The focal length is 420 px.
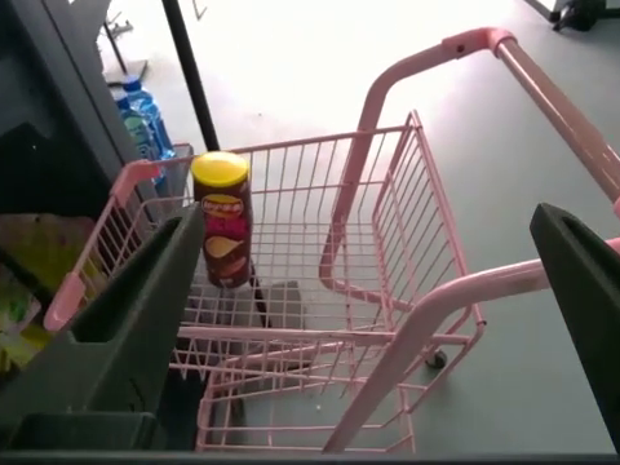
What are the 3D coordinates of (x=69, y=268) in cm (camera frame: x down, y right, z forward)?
(4.5, -30.2, 54.5)

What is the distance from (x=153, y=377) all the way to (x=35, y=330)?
481 mm

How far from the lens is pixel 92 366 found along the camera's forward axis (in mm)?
73

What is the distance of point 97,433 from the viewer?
63 millimetres

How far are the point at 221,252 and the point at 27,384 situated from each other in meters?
0.439

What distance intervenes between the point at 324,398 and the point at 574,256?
94.1 centimetres

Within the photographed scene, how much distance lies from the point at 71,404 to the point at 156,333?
27mm

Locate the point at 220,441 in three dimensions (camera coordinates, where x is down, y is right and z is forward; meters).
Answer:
(0.429, -0.183, 0.877)

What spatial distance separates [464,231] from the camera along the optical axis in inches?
56.39

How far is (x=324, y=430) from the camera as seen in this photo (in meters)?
0.913

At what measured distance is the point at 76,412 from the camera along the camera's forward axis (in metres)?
0.065

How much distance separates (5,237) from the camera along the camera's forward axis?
1.774ft

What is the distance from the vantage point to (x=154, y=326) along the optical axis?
0.091m

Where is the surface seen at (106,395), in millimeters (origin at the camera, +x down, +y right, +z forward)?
(27, -34, 72)

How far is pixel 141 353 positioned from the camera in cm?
8.5

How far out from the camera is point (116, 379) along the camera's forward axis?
75mm
